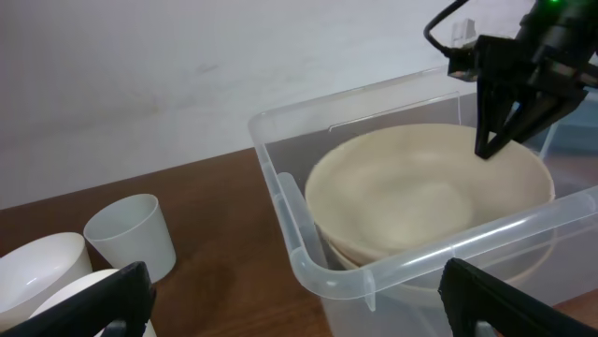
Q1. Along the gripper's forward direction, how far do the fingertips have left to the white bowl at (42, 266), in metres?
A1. about 0.207 metres

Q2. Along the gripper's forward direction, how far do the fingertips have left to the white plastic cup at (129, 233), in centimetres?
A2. about 16.5 centimetres

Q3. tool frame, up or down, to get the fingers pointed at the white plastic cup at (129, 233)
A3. down

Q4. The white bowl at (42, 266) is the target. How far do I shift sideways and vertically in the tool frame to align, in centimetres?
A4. left by 31.7 centimetres; down by 19.7 centimetres

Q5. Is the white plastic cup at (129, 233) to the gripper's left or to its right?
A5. left

